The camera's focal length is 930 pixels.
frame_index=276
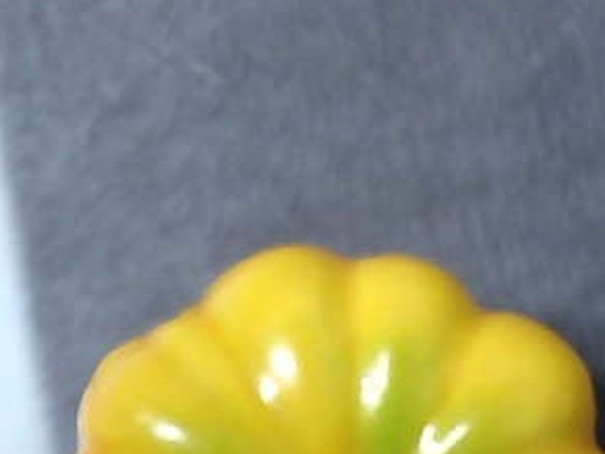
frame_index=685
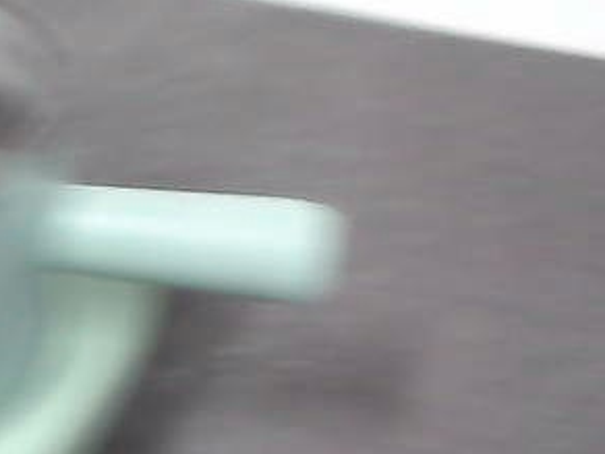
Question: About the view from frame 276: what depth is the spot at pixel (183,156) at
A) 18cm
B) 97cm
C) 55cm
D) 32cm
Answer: A

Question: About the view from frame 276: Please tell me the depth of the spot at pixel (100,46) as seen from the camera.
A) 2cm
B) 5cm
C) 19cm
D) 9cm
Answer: C

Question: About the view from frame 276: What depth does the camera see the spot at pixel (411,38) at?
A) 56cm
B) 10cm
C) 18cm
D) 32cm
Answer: C

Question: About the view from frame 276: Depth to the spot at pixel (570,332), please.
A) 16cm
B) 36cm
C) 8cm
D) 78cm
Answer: A

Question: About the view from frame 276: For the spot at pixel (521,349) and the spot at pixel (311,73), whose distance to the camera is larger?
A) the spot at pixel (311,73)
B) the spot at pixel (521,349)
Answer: A

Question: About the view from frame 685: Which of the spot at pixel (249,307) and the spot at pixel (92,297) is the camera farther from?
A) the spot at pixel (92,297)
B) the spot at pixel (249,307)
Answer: B

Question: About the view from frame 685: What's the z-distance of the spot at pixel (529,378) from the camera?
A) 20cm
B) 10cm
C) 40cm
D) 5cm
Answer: C

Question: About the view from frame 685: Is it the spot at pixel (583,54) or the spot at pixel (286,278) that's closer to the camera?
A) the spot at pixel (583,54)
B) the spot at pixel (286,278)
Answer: B

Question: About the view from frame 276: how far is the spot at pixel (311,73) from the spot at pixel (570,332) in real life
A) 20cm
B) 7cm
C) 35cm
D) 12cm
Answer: B

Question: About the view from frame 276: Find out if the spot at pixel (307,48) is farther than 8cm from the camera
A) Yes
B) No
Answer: A

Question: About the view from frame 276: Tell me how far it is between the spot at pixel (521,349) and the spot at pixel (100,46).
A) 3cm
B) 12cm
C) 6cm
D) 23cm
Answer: B

